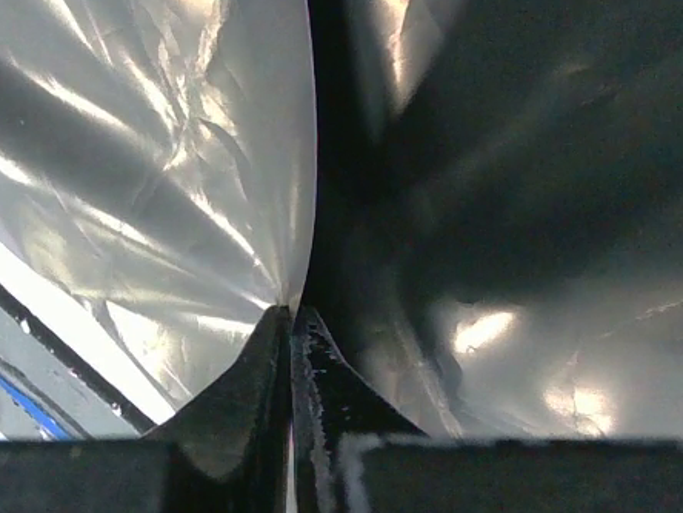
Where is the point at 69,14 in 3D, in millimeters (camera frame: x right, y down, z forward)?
(-63, -56, 148)

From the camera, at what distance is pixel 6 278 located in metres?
0.239

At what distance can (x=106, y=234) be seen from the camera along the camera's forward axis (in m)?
0.185

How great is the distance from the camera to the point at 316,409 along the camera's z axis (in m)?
0.089

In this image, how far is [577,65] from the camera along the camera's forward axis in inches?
3.77

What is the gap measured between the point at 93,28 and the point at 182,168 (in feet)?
0.123

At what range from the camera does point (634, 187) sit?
0.103 metres

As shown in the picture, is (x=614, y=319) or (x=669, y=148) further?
(x=614, y=319)

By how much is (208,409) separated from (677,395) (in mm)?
83

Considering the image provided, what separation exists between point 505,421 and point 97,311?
0.430 ft

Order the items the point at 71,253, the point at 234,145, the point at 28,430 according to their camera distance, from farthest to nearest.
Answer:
1. the point at 28,430
2. the point at 71,253
3. the point at 234,145

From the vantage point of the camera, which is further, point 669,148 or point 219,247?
point 219,247

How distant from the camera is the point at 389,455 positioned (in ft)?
0.110

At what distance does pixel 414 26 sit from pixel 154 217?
0.093 meters

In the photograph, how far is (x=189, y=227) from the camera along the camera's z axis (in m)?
0.165

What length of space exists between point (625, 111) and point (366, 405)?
0.055 meters

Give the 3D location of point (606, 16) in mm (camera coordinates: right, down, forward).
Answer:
(35, -32, 90)

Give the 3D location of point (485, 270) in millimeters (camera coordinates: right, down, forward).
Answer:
(27, 3, 127)

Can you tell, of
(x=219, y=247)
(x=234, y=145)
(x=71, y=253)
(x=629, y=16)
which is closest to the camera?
(x=629, y=16)

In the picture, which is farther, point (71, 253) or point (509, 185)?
point (71, 253)

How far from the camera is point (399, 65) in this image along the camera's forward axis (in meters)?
0.110

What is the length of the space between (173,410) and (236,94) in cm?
13.0

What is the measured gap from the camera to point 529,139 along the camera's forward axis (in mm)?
107
